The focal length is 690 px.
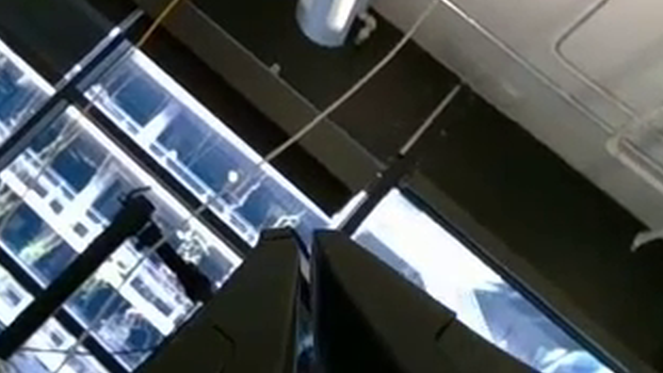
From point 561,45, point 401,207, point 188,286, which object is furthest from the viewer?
point 401,207

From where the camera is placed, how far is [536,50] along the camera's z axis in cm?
332.9

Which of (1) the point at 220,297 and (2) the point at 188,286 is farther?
(2) the point at 188,286

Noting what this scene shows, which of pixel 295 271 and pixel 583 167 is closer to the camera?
pixel 295 271

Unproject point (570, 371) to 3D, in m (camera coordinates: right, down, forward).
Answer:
(1.221, 0.959, 3.869)

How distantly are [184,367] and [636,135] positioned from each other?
3666mm

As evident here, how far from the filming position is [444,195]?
3750 mm

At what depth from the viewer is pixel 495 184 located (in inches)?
150.57

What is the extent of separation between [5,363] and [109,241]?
296mm

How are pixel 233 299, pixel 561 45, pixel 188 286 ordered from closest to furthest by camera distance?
pixel 233 299
pixel 188 286
pixel 561 45

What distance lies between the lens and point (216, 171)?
359.2 cm

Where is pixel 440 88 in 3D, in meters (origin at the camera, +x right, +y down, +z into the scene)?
(0.573, -0.535, 3.827)

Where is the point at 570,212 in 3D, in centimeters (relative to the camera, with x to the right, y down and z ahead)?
(124.8, 12.8, 389.5)

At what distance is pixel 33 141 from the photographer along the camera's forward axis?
3405mm

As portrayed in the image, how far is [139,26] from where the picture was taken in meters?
3.603

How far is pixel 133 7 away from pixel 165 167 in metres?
0.897

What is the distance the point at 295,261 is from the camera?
93 millimetres

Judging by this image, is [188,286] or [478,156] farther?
[478,156]

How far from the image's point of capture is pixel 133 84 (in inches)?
139.51

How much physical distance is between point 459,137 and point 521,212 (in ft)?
1.658

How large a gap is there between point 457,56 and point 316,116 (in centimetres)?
80.5

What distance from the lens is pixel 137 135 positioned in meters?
3.516

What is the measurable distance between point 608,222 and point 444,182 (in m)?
0.918
